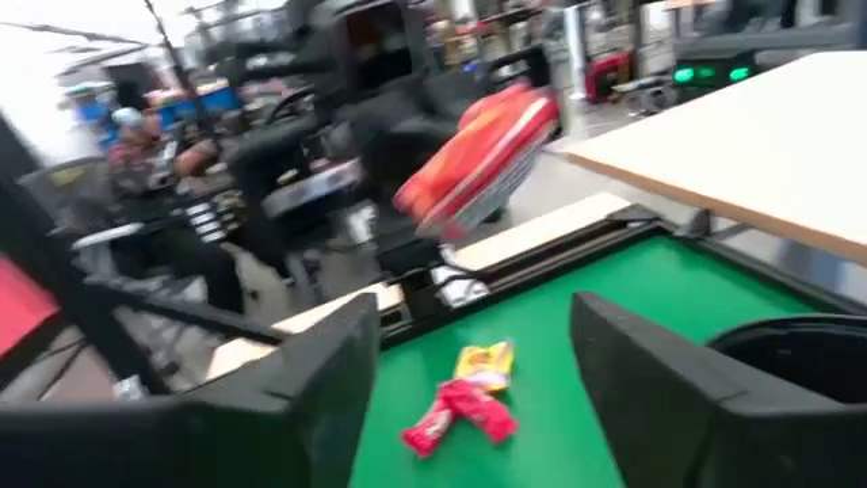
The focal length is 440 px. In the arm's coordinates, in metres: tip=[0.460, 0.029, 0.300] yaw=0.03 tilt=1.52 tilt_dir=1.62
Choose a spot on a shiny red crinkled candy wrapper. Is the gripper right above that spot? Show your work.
Shiny red crinkled candy wrapper: pixel (519, 107)
Going straight down, the gripper lands: below the image
Offset right in the image ≈ 0.033 m
Offset up in the image ≈ 0.078 m
Image right, in the arm's axes = (cos(yaw), sin(yaw)) = (cos(0.03), sin(0.03)) = (1.000, 0.030)
Image up, in the arm's axes = (-sin(yaw), cos(yaw)) = (-0.030, 1.000)
Move = offset right * image right + offset up * image up = 0.033 * (1.000, 0.030) + 0.078 * (-0.030, 1.000) = (0.031, 0.079) m
Goal = tip + move = (0.460, 0.029) + (0.031, 0.079) = (0.491, 0.108) m
Length of the move = sqrt(0.031^2 + 0.079^2) = 0.085 m
Lined up (within 0.02 m)? 0.085 >= 0.02, so no
